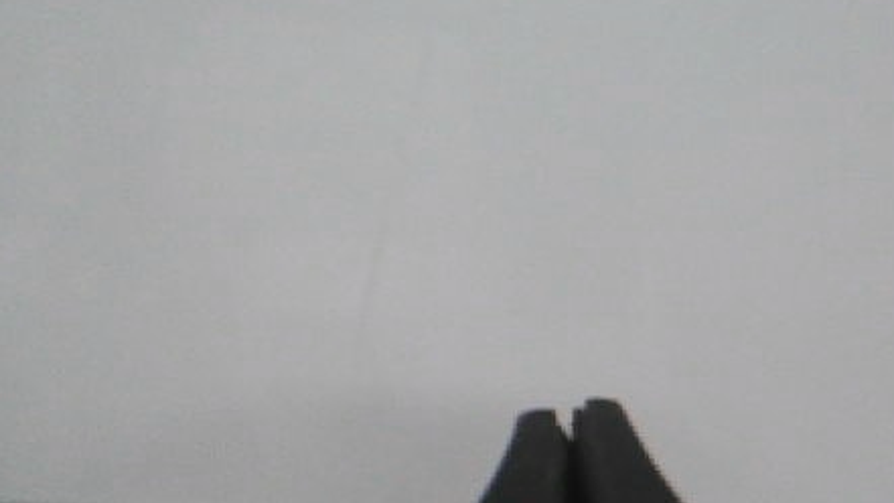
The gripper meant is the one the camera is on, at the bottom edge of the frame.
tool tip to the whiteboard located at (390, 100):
13.3 cm
